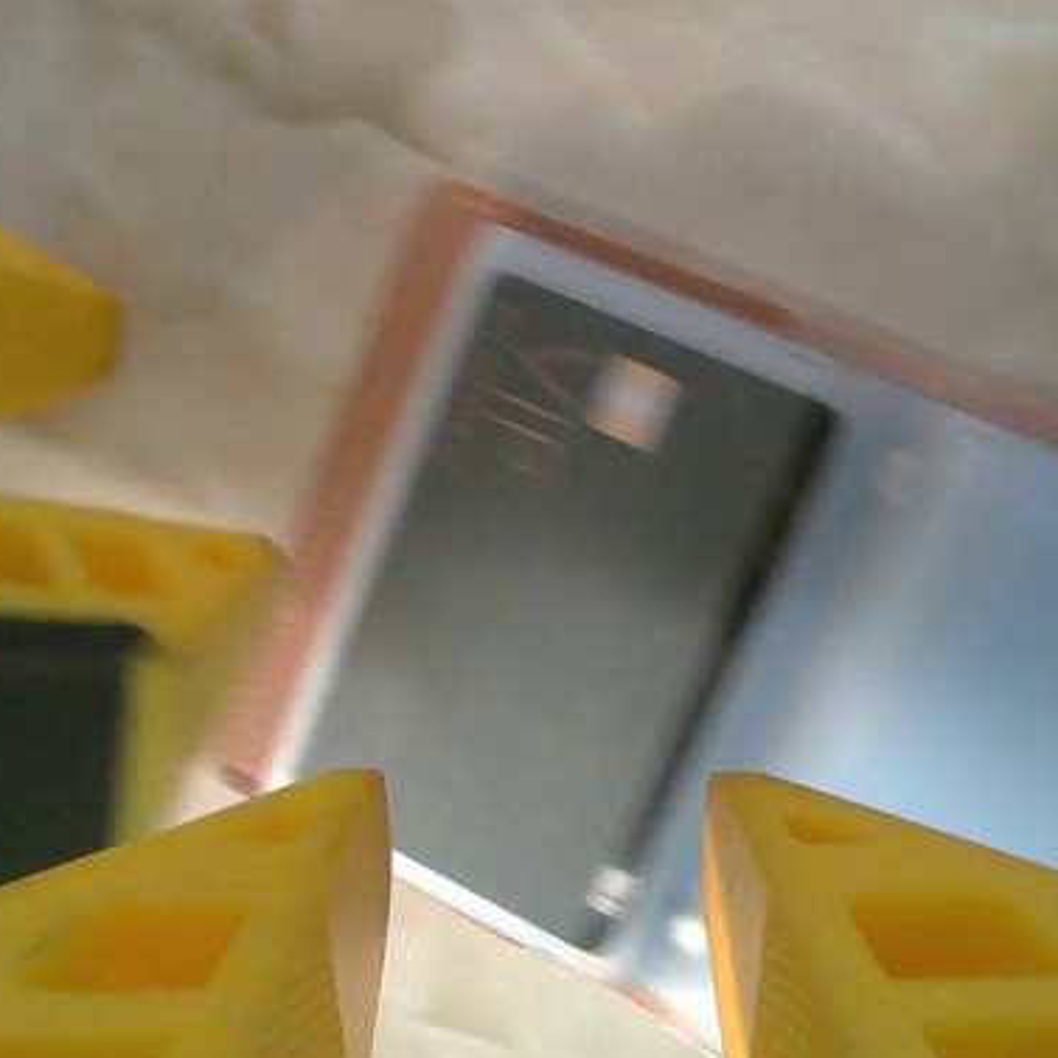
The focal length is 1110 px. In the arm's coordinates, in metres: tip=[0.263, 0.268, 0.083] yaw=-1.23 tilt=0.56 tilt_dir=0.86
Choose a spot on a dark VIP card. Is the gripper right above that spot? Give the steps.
Dark VIP card: at (607, 489)
Going straight down, the gripper lands at: (683, 670)
Error right in the picture ≈ -0.010 m
Error up in the picture ≈ 0.026 m
Picture right, in the arm's axes = (cos(yaw), sin(yaw)) = (cos(-1.23), sin(-1.23)) = (0.334, -0.942)
Picture up, in the arm's axes = (-sin(yaw), cos(yaw)) = (0.942, 0.334)
Move = error right * picture right + error up * picture up = -0.010 * (0.334, -0.942) + 0.026 * (0.942, 0.334) = (0.021, 0.018) m
New position = tip + move = (0.263, 0.268) + (0.021, 0.018) = (0.284, 0.286) m
Length of the move = sqrt(0.021^2 + 0.018^2) = 0.028 m
Lined up (within 0.02 m)? 0.028 >= 0.02, so no
